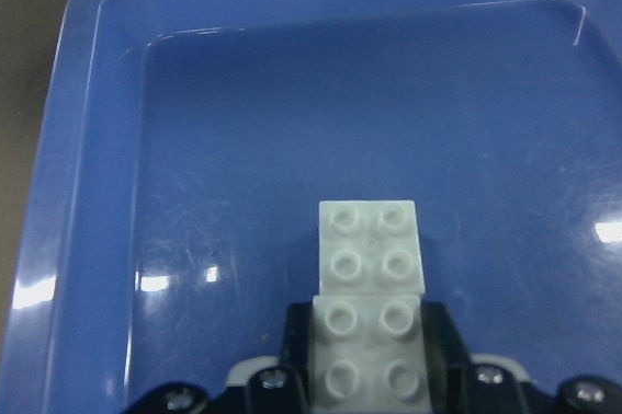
> How much is the width of the block seen at 369,239?
(A) 12.1 centimetres (B) 3.2 centimetres (C) 23.7 centimetres (D) 6.2 centimetres
B
> Could you estimate how far the block seen at 369,239 is from the camera?
(A) 16.2 centimetres (B) 7.8 centimetres
A
